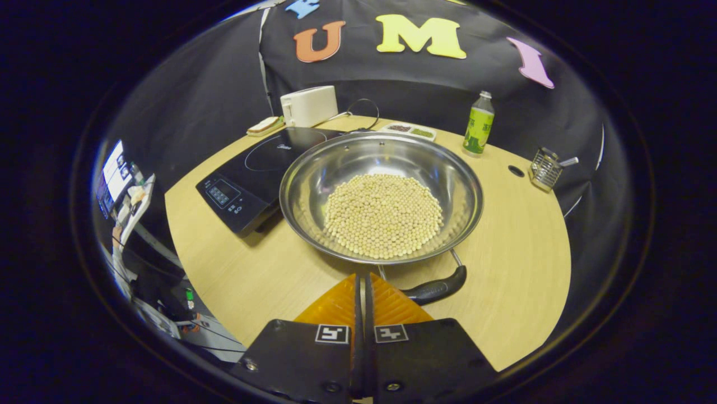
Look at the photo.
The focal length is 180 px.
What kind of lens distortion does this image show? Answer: Strong fisheye distortion
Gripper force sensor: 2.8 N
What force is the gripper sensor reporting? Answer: 2.8 N
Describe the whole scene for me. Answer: A gripper with orange fingers reaches toward a light wooden table holding a large metal pan full of small, round, pale beads or beans. A black cooktop, a white toaster-like appliance, a bottle with a green label and a metal basket are also on the table. Behind it is a dark backdrop with colorful letters.
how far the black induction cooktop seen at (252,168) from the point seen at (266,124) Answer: 402 millimetres
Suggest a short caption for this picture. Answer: Gripper facing a tabletop cooking setup
